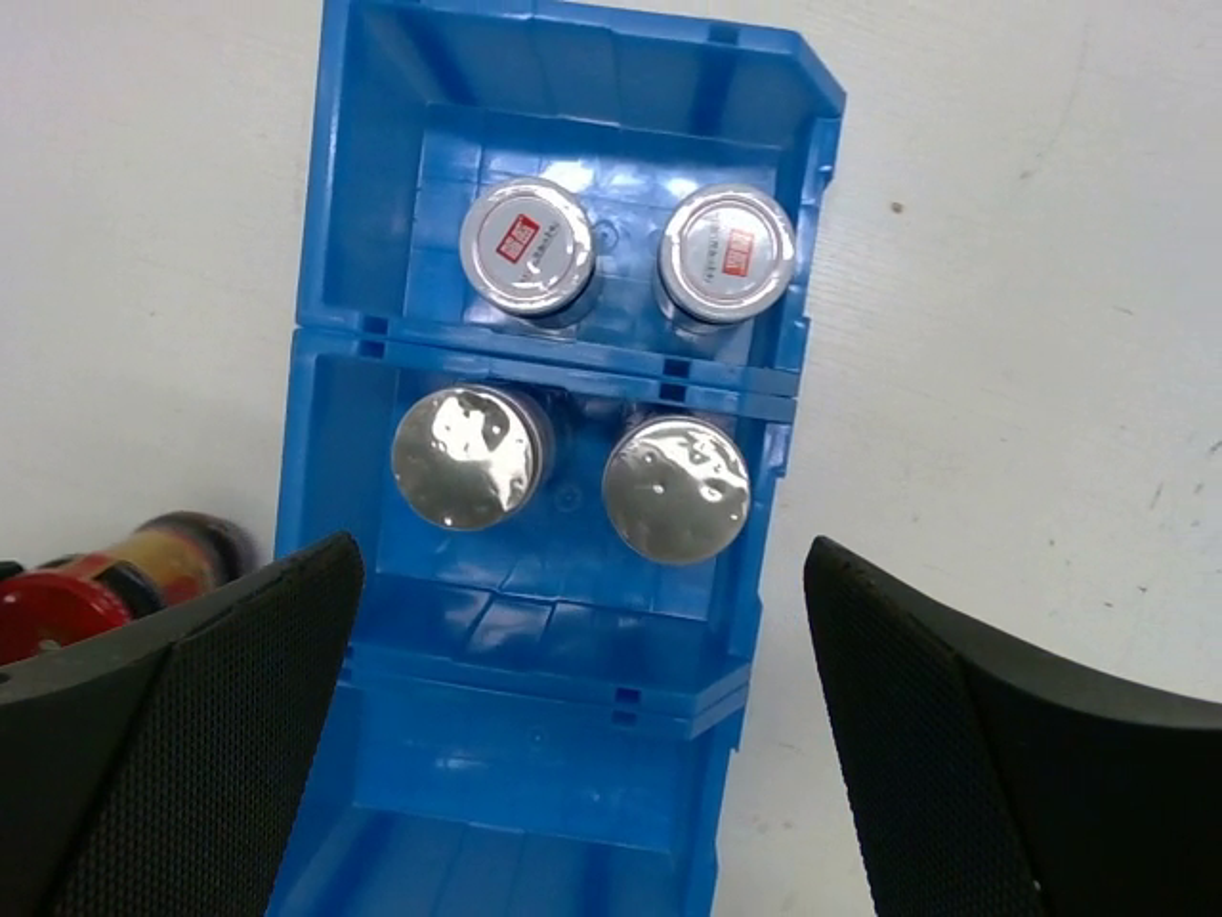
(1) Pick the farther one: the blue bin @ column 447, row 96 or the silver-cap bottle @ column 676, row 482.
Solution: the blue bin
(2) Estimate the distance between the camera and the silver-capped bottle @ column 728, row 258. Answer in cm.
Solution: 33.5 cm
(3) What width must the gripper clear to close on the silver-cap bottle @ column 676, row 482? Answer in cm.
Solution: 5.7 cm
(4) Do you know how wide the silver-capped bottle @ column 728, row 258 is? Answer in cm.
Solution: 6.1 cm
